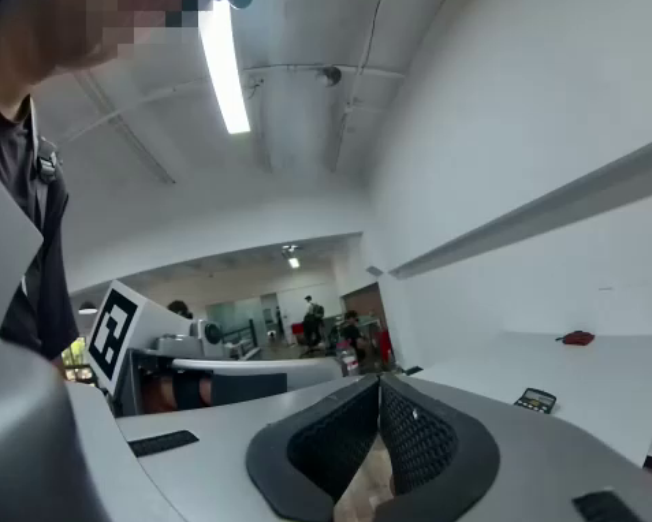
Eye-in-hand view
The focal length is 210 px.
What's the range from the camera to the point at (259, 179)? Report lengths in m.
Answer:
2.78m
does the point at (417, 334) exceed 3m in distance from the camera
Answer:
no
Is the point at (436, 279) more distant from the camera than 0.7m?
Answer:
yes
Find the distance between the point at (215, 217) and the camera. Report lengths in m.
Answer:
2.61m
I'd like the distance from the camera to the point at (457, 365). Report lengths in m.
Answer:
0.79m
